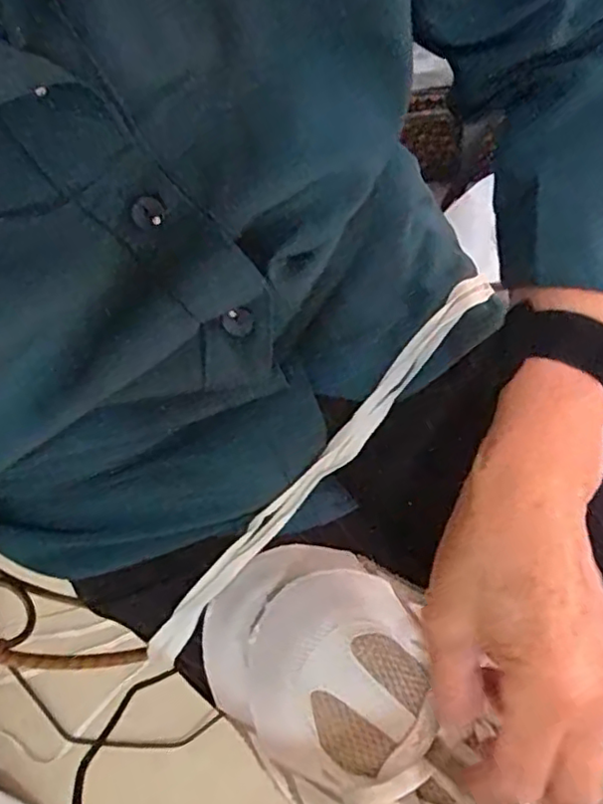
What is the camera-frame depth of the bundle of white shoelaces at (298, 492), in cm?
37.5
